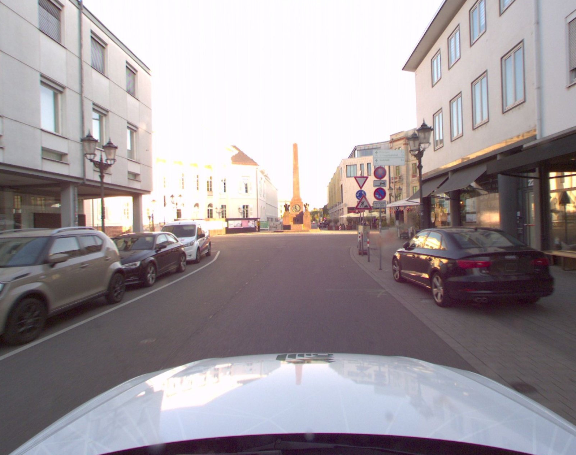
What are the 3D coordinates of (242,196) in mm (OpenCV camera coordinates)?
(-8952, -6089, 70873)

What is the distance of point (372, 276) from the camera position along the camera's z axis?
991 cm

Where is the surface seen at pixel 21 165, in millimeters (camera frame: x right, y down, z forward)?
(-9432, -2173, 12769)

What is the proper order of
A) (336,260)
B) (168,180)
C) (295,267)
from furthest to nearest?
1. (168,180)
2. (336,260)
3. (295,267)

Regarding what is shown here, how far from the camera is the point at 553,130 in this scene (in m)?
9.75

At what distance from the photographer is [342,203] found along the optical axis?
235 feet

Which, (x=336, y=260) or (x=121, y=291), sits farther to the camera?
(x=336, y=260)

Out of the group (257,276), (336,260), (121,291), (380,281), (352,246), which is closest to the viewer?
(121,291)

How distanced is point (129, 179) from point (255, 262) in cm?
1089

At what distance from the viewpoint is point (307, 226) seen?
44988mm

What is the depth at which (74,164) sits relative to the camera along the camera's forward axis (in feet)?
51.1

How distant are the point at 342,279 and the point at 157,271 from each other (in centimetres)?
505

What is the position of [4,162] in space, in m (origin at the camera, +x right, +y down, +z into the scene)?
(-9.48, -2.16, 12.09)

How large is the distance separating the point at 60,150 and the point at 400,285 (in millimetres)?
14393

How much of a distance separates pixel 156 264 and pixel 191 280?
105 centimetres

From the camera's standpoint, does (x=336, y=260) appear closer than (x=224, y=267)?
No

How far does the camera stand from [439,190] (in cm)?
1653

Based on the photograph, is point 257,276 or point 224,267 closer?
point 257,276

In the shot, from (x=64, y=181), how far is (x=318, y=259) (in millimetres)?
11455

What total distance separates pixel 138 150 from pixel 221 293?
54.8ft

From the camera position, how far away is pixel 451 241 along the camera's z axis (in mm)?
6198

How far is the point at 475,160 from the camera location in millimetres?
14426

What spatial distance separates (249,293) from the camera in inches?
310
